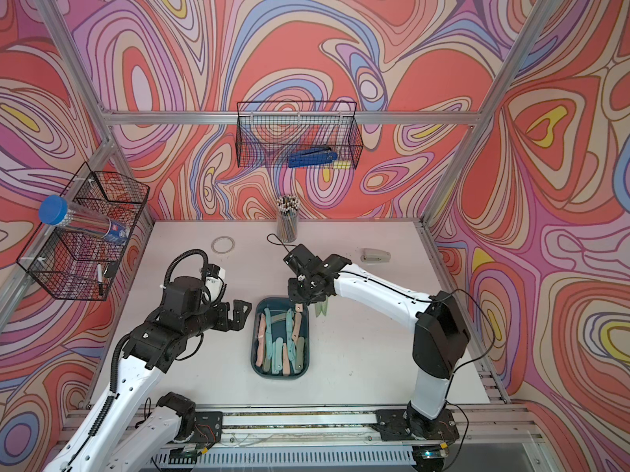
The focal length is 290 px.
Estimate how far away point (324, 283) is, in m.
0.62
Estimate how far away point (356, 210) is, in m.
1.24
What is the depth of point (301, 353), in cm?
85.5
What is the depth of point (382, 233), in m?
1.20
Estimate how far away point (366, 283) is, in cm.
56.4
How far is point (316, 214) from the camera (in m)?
1.26
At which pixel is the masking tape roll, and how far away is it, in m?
(234, 244), 1.147 m
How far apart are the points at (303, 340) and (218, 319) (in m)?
0.35
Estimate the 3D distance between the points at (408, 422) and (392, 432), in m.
0.05
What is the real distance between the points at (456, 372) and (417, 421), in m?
0.20
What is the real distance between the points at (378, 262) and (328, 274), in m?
0.55
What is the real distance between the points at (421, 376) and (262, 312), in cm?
49.6
